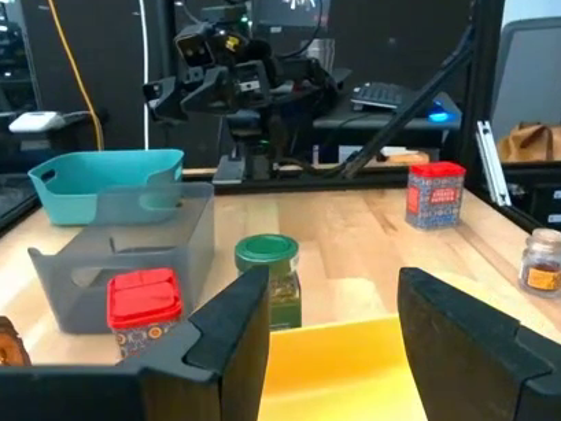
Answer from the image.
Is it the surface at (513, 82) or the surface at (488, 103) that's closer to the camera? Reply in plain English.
In the comparison between the surface at (513, 82) and the surface at (488, 103), the closer to the camera is the surface at (488, 103).
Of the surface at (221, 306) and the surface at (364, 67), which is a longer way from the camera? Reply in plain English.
Between the surface at (364, 67) and the surface at (221, 306), the one that lies farther from the camera is the surface at (364, 67).
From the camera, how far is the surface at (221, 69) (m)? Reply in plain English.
The camera sees the surface at (221, 69) at a depth of 0.55m.
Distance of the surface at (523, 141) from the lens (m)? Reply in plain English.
From the lens, the surface at (523, 141) is about 1.63m away.
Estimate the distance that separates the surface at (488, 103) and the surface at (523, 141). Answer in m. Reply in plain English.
Taking depth into account, the surface at (488, 103) and the surface at (523, 141) are 0.99m apart.
